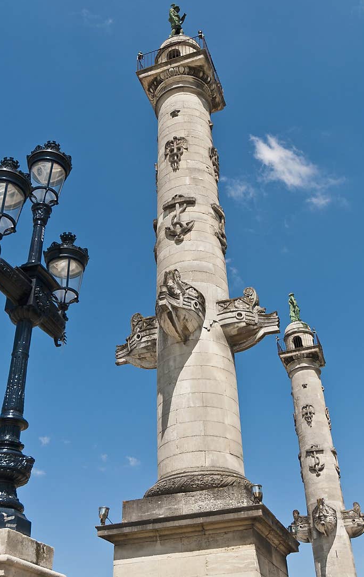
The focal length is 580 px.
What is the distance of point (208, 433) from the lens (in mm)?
12330

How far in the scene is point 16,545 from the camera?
16.0 ft

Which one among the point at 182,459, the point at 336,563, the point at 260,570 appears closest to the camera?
the point at 260,570

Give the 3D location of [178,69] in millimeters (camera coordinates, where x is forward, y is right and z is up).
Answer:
(19078, -129, 7035)

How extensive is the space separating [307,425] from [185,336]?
23937 mm

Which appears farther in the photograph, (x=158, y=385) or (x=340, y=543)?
(x=340, y=543)

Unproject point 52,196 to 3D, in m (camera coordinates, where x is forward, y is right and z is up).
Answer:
(7.84, -1.73, 1.22)

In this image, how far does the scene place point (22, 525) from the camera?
5.11 metres

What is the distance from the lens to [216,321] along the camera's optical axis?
1391cm

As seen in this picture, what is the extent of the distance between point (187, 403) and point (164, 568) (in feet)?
11.1

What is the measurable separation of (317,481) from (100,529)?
2432 cm

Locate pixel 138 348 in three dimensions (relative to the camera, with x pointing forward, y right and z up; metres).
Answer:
(15.03, -1.13, -1.56)

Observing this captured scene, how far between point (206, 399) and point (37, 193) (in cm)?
663

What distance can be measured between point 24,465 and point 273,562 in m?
7.74

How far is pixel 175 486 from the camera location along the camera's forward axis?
454 inches

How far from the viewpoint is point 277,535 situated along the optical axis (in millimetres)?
11420

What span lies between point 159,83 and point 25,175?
1387 cm

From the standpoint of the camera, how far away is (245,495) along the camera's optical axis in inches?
424

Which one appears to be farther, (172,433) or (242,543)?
(172,433)

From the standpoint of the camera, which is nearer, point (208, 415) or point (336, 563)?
point (208, 415)

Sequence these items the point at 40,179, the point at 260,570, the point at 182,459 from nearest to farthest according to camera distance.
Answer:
the point at 40,179
the point at 260,570
the point at 182,459

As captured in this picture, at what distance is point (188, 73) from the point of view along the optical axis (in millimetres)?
19091

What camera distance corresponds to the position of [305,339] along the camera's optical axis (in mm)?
39323
